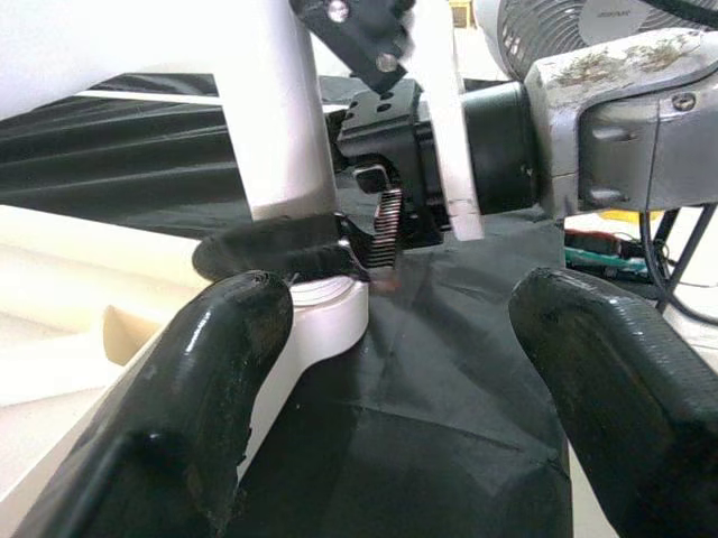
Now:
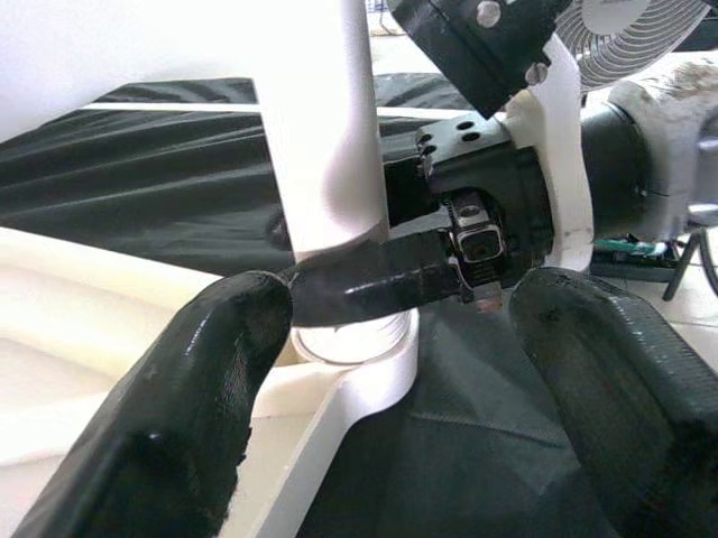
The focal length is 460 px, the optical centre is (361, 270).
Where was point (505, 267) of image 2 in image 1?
moved
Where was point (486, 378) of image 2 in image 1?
[449, 375]
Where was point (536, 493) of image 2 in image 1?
[488, 494]
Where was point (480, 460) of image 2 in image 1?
[435, 458]
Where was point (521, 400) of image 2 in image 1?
[482, 399]
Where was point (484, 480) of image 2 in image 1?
[436, 478]
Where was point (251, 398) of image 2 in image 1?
on the gripper
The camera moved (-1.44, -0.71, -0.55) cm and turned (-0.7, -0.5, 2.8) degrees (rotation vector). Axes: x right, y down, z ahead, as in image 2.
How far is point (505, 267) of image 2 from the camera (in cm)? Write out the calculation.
Same point in image 1: it moved, so can't triangulate
Depth ≈ 14.5 cm
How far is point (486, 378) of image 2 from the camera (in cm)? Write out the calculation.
Same point in image 1: (449, 375)
Lens distortion: small
Without the rotation = (449, 375) rotated by (0.7, 0.5, -2.8) degrees = (458, 365)
Disparity in x = 458 − 486 = -28 px
Pixels from centre = 458 − 361 = 97 px
Depth = (focal length × move right − pixels from centre × move ahead) / disparity = (460 × (-1.44) − 97 × (-0.55)) / (-28) = (-662.4 − (-53.35)) / (-28) = -609.05 / (-28) = 21.8 cm
